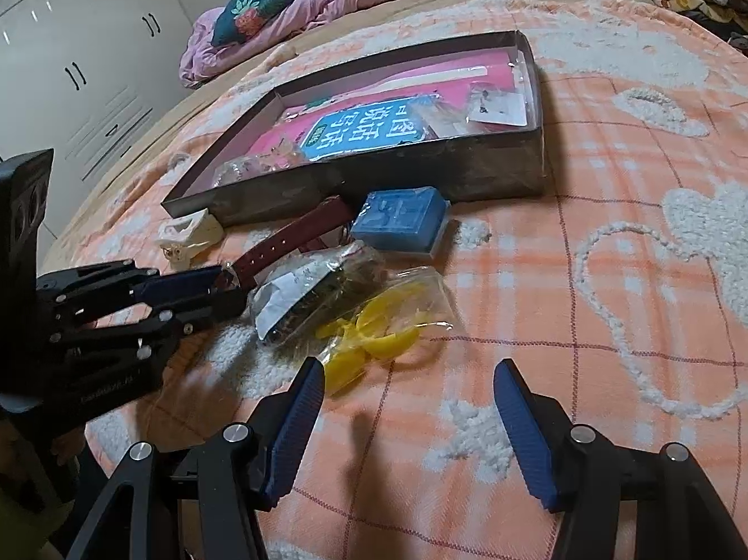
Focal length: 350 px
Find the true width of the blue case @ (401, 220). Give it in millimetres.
approximately 45 mm
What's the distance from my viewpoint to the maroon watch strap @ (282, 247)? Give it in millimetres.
approximately 173 mm
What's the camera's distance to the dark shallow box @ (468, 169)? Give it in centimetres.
approximately 16.4 cm
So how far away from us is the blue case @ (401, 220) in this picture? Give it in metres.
approximately 0.160 m
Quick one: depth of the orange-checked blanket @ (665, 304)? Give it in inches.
approximately 4.5 in
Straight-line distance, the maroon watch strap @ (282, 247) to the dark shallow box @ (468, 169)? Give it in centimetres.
approximately 10.4 cm
